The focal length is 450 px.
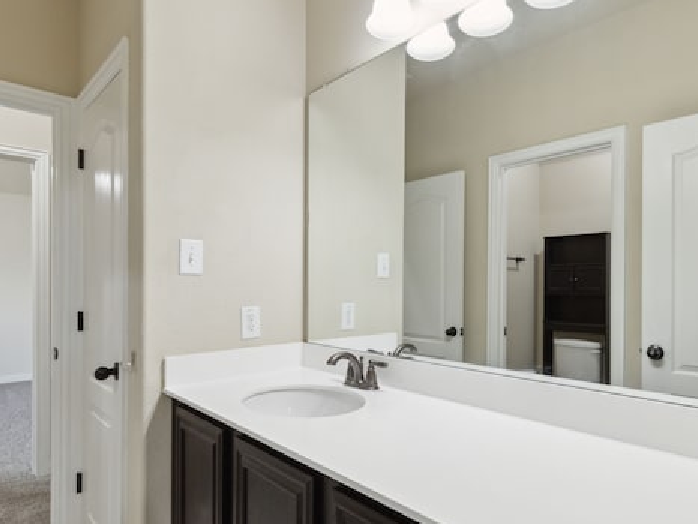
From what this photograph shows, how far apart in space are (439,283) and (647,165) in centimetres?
71

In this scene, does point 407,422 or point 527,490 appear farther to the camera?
point 407,422

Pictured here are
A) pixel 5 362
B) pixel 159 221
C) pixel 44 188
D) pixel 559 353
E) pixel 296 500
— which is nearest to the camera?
pixel 296 500

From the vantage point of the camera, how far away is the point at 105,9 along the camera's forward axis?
188cm

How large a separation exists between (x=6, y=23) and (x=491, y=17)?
205cm

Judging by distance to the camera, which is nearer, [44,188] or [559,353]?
[559,353]

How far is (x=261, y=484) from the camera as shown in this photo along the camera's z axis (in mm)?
1082

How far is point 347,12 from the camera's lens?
179cm

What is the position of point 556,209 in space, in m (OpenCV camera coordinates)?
(0.56, -0.14, 1.19)

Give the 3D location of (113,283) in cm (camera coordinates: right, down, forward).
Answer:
(-88, 8, 177)

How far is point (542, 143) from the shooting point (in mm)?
1234

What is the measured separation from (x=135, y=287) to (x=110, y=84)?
2.81 ft

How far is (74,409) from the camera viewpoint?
219 centimetres

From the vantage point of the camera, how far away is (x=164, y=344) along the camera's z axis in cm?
153

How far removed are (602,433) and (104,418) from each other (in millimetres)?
1814

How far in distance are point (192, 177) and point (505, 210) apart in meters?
1.05

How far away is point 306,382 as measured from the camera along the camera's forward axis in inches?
63.3

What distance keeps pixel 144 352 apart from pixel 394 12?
4.52ft

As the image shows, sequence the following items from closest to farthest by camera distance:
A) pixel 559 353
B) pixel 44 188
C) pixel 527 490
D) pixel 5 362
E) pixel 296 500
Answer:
1. pixel 527 490
2. pixel 296 500
3. pixel 559 353
4. pixel 44 188
5. pixel 5 362

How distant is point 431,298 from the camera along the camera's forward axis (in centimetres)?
153

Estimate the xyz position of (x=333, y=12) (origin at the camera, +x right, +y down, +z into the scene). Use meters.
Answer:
(-0.05, -0.99, 1.85)

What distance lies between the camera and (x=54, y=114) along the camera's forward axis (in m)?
2.22
